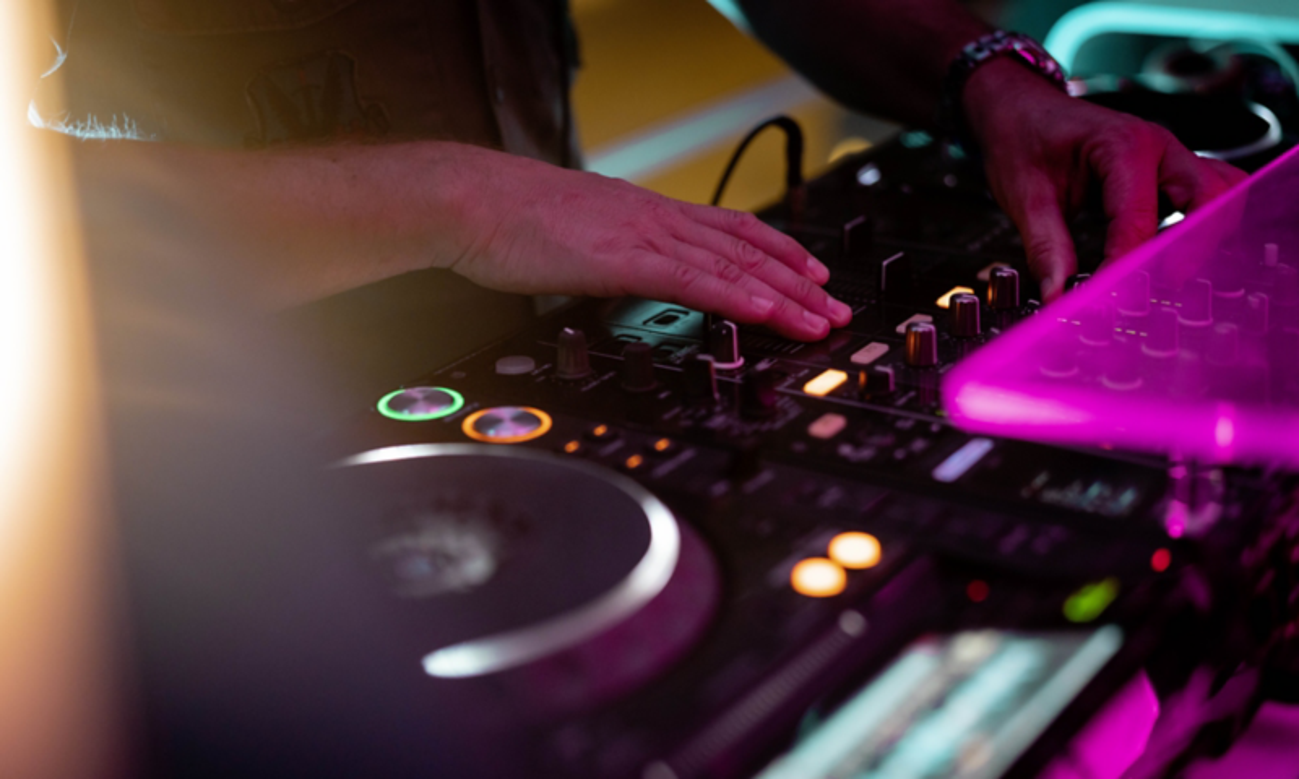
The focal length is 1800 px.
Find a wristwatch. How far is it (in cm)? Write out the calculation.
Location: (983, 57)
Opposite edges: (939, 111), (1038, 43)
Size in pixels = √((1038 − 939)² + (111 − 43)²) = 120 px
True size ≈ 6.5 cm
Depth = focal length × true size / size in pixels = 1800 × 6.5 / 120 = 97.5 cm
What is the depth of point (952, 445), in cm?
66.6
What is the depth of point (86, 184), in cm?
74.0
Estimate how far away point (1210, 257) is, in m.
0.769
